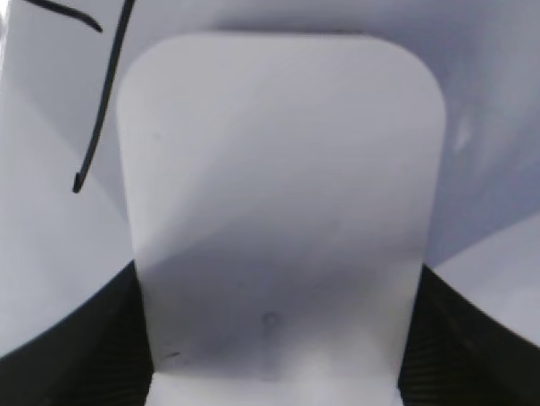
- What's the distance from my viewpoint to the surface at (x=197, y=192)? Use metres.
- 0.088 m
- If I drew a straight line from the surface at (x=197, y=192) to the surface at (x=433, y=374), how long would it be? Use metres.
- 0.060 m
- Distance from camera to the surface at (x=167, y=158): does it exceed 0.14 m? Reply YES or NO.
- NO
- How far into the scene is the surface at (x=404, y=116), counting from the camera? Use metres.
- 0.081 m
- Estimate the camera's range to the surface at (x=433, y=374). Use metres.
- 0.091 m
- Looking at this photo, what's the depth of the surface at (x=149, y=201)? Use metres.
- 0.090 m
- How much distance lies between the surface at (x=167, y=158) and the surface at (x=149, y=201), point to point? Use metres.
- 0.010 m
- i need the depth for the surface at (x=207, y=344)
Use metres.
- 0.105 m
